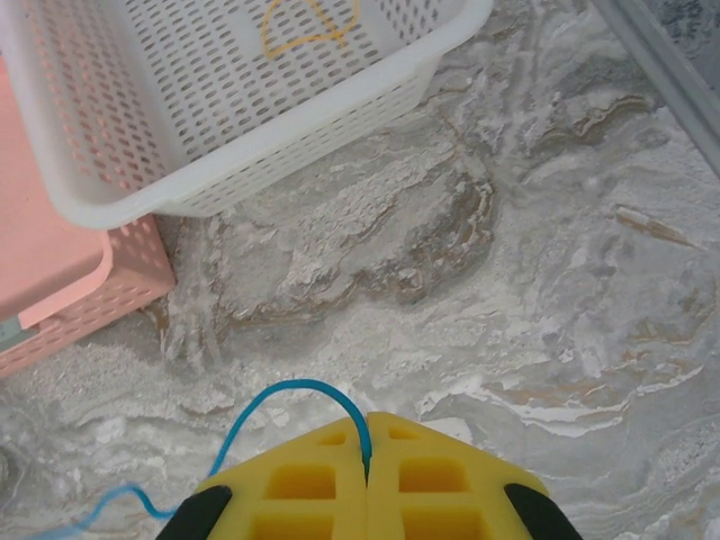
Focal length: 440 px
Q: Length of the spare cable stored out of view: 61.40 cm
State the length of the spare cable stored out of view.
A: The spare cable stored out of view is 61.40 cm long.
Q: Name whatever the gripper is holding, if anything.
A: A blue cable
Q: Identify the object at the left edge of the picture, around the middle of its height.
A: It is a pink plastic container with perforated sides.
Q: what is distance of point column 313, row 51 to the camera
Use a full sentence.
A: The camera is separated from point column 313, row 51 by 348 mm.
Q: How far off is point column 329, row 155 from whoever took this picture? Use a full sentence.
A: The z-distance from the camera to point column 329, row 155 is 331 mm.
Q: How far from the camera would you say the white basket at pixel column 281, row 124 is? Use a full sentence.
A: The camera depth at the white basket at pixel column 281, row 124 is 220 mm.
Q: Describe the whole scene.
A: A yellow gripper pinches a blue cable above a grey and brown marble-patterned surface. At the upper left, a white perforated basket with a thin yellow cord inside sits beside or over a pink perforated container. A grey metallic strip crosses the upper right corner.
